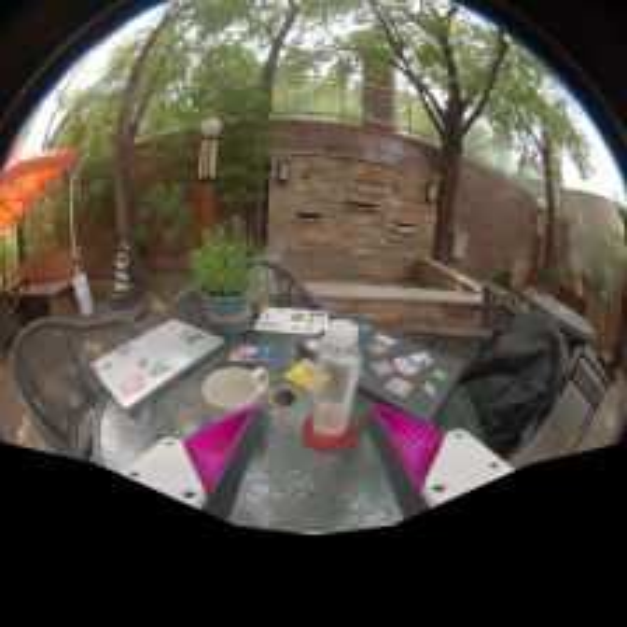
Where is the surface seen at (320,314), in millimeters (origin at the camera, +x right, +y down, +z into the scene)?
(18, 9, 808)

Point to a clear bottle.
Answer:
(337, 382)

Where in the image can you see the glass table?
[281,477]

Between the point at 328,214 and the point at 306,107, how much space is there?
153.5 centimetres

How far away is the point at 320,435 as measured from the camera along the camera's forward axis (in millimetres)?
356

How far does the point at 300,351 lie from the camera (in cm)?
60.0

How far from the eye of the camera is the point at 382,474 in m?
0.296

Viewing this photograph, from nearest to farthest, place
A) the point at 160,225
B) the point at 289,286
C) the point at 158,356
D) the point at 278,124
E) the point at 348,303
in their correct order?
the point at 158,356
the point at 289,286
the point at 348,303
the point at 278,124
the point at 160,225

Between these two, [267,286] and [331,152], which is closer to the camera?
[267,286]

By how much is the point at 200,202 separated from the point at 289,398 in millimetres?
2302

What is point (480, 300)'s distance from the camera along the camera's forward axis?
6.371ft

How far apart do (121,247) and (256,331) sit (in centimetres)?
262.0

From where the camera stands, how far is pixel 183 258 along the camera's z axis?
2668 mm

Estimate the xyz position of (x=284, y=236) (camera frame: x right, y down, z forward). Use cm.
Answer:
(-39.0, -95.3, 297.0)

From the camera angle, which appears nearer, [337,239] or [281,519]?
[281,519]

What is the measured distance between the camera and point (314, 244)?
304.8 cm

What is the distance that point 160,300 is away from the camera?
2.516m

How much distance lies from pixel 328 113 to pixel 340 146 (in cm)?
53.2

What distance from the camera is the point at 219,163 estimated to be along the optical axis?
2022mm
